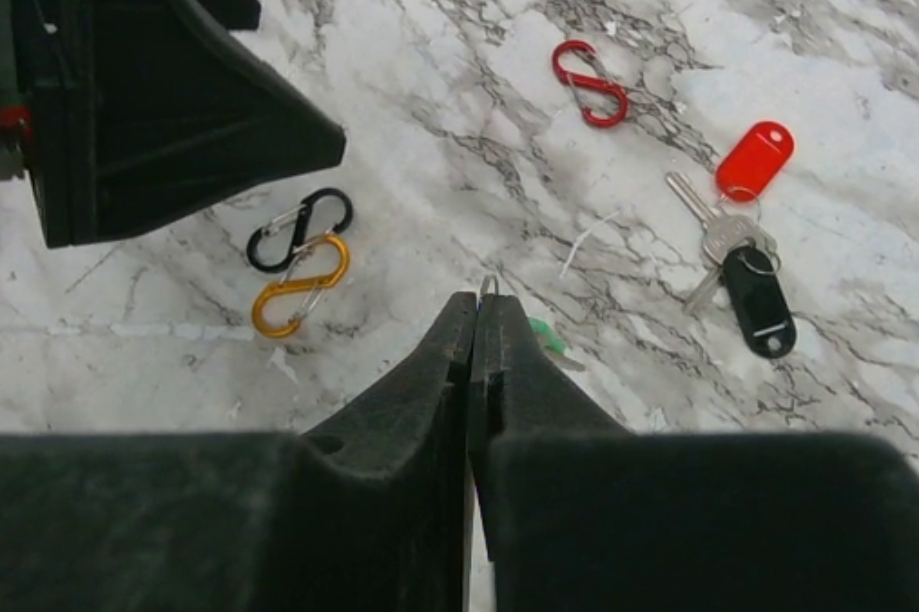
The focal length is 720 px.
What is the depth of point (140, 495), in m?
0.032
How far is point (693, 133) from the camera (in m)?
0.337
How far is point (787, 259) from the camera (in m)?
0.313
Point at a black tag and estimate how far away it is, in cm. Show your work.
Position in the image: (751, 279)
Edges: (741, 249), (777, 357)
Size in pixels = sqrt((777 - 741)^2 + (357 - 249)^2) = 114 px
Physical size: about 4.8 cm
Depth = focal length * physical size / size in pixels = 720 * 4.8 / 114 = 30.3 cm
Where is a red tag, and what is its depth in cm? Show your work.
Position in the image: (762, 151)
Edges: (737, 147), (771, 176)
Size in pixels = sqrt((771 - 737)^2 + (176 - 147)^2) = 45 px
Physical size: about 2.0 cm
Depth = focal length * physical size / size in pixels = 720 * 2.0 / 45 = 32.0 cm
